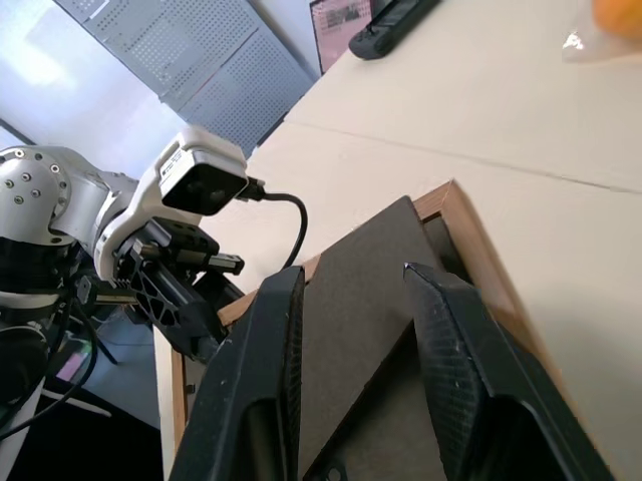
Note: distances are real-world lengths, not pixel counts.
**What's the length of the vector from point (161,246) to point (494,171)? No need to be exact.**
Looks like 24cm.

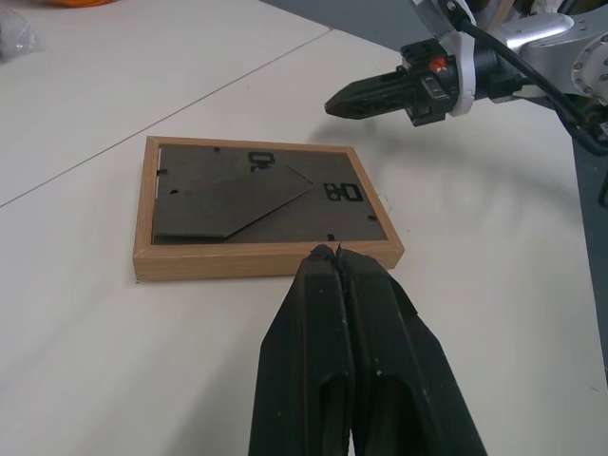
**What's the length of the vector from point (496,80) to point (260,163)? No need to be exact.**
Looks like 18cm.

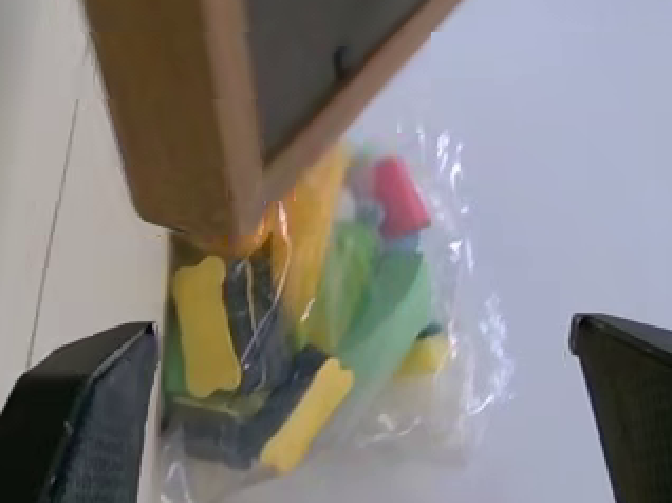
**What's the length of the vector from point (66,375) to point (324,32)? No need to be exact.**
Looks like 10cm.

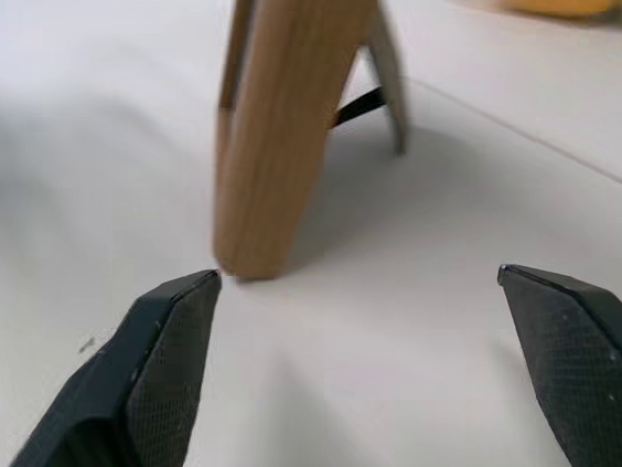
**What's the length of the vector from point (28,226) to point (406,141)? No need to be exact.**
Looks like 19cm.

